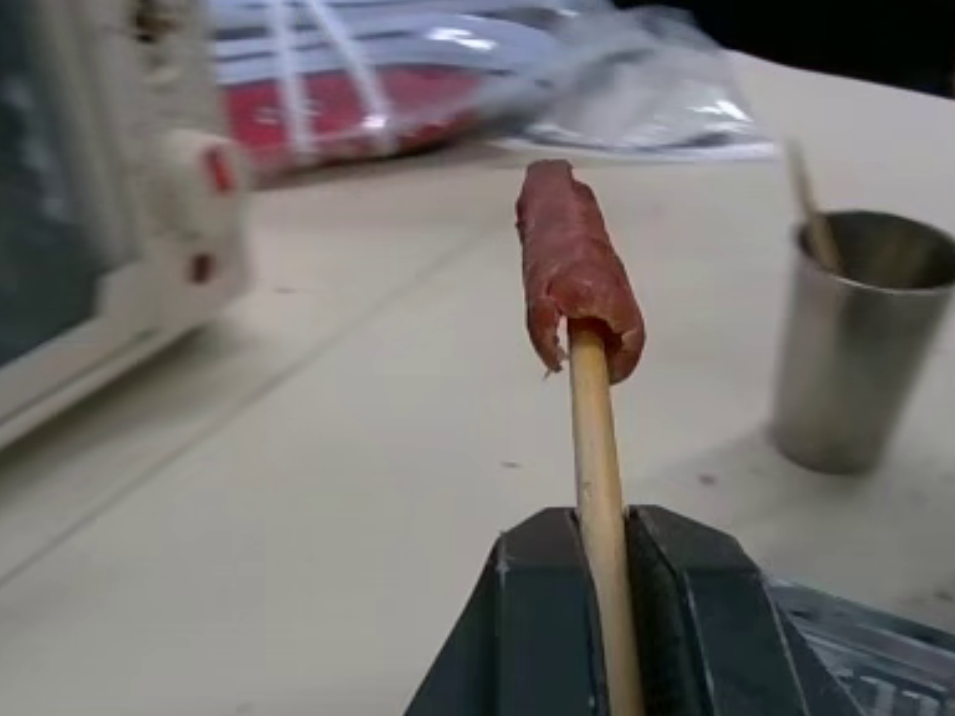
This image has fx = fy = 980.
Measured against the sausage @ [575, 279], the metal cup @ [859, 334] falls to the right in the image.
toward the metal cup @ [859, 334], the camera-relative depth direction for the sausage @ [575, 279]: farther
